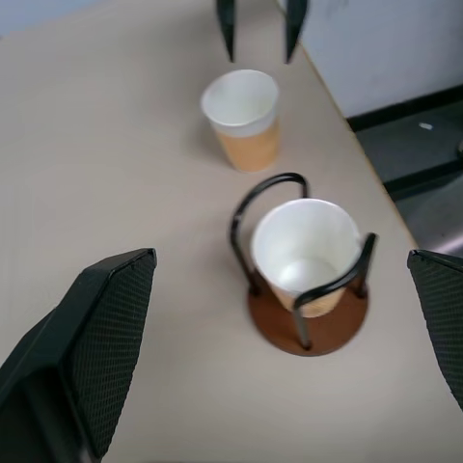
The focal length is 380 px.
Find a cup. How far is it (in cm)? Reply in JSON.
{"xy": [239, 100], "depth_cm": 35.6}
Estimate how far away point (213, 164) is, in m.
0.41
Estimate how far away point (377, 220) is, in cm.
35.7
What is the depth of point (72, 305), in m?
0.07
